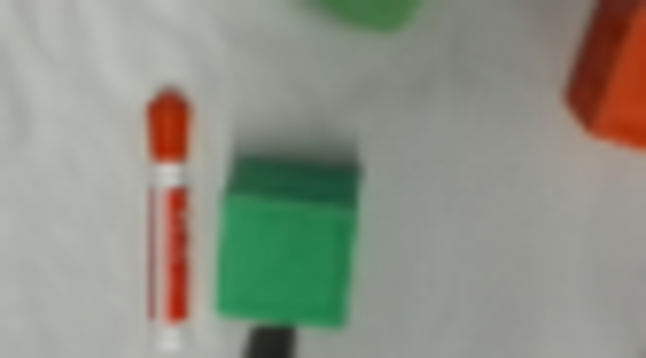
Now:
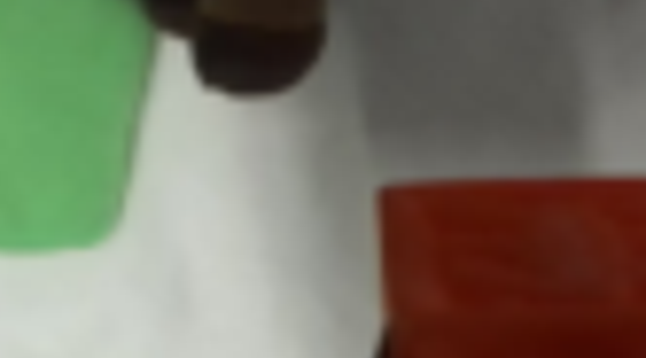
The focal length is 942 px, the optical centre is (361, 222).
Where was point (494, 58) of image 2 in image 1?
out of view
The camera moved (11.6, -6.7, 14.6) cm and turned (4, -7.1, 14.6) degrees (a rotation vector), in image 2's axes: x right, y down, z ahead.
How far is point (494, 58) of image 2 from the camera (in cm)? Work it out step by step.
In image 1: out of view, so can't triangulate
Depth by eye ≈ 24.2 cm
